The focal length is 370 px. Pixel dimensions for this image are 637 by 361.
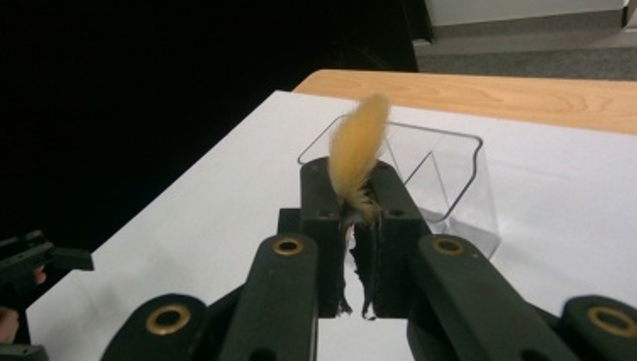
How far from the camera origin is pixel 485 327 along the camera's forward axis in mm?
51

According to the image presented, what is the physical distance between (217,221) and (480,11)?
5.531ft

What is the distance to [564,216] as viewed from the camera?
0.280 metres

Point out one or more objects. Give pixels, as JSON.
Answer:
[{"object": "brush", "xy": [358, 151]}]

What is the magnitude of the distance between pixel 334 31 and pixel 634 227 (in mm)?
1409

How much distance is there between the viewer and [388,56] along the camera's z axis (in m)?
1.510

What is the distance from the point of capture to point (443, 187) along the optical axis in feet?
0.963

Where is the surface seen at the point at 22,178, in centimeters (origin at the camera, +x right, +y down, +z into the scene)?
(-72.9, -0.4, 88.3)

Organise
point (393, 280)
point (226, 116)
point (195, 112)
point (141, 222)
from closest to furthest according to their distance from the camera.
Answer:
1. point (393, 280)
2. point (141, 222)
3. point (195, 112)
4. point (226, 116)

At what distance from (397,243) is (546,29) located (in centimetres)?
182.6

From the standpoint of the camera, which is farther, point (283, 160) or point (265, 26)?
point (265, 26)

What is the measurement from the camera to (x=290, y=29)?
1.340 m

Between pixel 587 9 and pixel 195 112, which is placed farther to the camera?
pixel 587 9

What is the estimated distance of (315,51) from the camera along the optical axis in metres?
1.446

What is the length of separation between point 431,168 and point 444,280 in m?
0.224

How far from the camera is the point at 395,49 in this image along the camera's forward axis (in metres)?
1.462

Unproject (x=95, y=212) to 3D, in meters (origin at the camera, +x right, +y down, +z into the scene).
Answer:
(-0.629, 0.091, 1.021)

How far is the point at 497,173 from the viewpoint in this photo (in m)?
0.332
